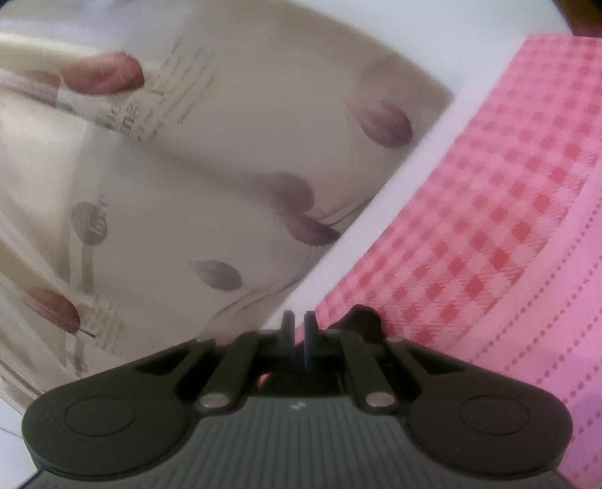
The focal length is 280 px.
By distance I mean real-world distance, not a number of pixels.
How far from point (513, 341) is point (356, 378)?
4.62 inches

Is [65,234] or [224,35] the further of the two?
[65,234]

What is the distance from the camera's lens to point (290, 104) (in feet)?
0.937

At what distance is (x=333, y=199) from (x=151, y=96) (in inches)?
9.80

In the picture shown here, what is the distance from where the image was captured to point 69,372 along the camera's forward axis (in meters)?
0.542

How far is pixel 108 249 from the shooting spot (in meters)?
0.376

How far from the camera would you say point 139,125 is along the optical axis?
0.273 metres

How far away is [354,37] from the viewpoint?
25.2 centimetres

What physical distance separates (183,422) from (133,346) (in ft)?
1.754

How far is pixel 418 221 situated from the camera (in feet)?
0.804

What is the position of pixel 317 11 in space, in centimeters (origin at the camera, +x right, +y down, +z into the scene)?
(2.0, -26.8, 23.0)

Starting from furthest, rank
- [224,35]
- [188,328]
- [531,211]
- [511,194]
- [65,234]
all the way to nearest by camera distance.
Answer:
[188,328], [65,234], [224,35], [511,194], [531,211]

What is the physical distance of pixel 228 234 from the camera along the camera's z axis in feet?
1.253

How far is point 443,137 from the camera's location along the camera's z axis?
26.7 centimetres

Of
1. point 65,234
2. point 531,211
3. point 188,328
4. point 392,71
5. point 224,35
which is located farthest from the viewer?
point 188,328

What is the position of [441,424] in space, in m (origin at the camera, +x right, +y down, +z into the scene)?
(0.029, 0.035, 0.044)

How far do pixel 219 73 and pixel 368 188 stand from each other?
22.6 cm

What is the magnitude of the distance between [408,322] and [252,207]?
24.6cm

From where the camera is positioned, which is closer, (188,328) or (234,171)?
(234,171)

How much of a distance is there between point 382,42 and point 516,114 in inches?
7.02

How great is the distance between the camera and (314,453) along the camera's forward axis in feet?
0.134

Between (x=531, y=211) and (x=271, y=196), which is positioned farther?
(x=271, y=196)

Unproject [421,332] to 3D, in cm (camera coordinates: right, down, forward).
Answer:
(8.7, 5.8, 18.2)
